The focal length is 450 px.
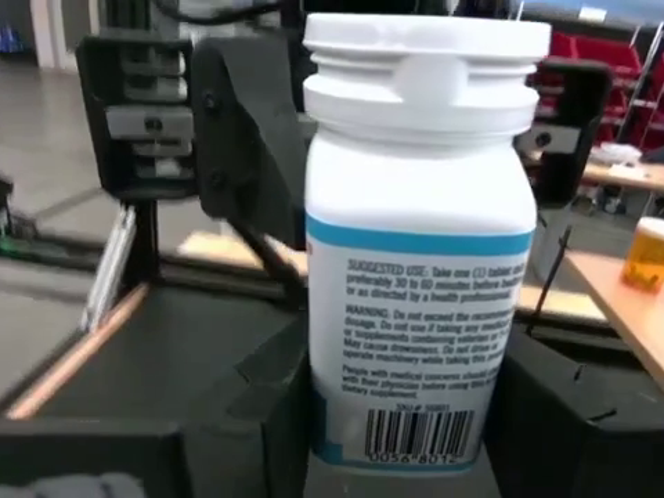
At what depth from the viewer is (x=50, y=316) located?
6.044 ft

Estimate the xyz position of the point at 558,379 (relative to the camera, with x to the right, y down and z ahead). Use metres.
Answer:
(0.035, 0.020, 0.067)

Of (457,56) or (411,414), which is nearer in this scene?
(457,56)

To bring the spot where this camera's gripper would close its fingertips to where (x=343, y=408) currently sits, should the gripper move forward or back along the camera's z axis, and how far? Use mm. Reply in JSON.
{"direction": "back", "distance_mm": 23}

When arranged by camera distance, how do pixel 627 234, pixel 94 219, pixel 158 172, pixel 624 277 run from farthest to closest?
pixel 627 234
pixel 94 219
pixel 624 277
pixel 158 172

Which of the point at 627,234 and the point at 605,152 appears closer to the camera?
the point at 605,152

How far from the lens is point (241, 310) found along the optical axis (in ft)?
1.90

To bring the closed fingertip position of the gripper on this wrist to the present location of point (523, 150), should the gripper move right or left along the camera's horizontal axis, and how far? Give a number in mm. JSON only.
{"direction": "right", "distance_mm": 60}

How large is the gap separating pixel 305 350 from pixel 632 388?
1.967ft

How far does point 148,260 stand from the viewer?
0.61 meters

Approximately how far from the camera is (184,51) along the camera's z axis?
0.491 feet

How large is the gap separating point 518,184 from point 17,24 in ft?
22.24

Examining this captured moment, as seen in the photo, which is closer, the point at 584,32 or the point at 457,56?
the point at 457,56

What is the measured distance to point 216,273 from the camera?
63.3 cm

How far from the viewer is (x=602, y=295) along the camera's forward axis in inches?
16.53

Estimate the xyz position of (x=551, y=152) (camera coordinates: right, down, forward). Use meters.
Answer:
(0.086, -0.038, 0.171)

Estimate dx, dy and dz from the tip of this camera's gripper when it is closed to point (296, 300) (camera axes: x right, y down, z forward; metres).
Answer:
(-0.060, 0.050, 0.489)

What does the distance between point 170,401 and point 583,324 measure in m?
0.54

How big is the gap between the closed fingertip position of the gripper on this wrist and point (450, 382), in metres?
0.03

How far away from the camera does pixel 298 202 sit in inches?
4.03

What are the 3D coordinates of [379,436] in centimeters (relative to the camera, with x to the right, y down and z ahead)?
(0.9, 3.7, 8.7)

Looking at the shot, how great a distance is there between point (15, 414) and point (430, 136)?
1.541 ft

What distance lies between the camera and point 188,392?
44.4cm

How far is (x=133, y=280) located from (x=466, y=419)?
0.60 m

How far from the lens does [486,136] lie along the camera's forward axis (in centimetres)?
6.9

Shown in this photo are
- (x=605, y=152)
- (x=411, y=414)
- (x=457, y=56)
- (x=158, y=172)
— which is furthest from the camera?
(x=605, y=152)

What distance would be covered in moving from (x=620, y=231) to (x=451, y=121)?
14.101 ft
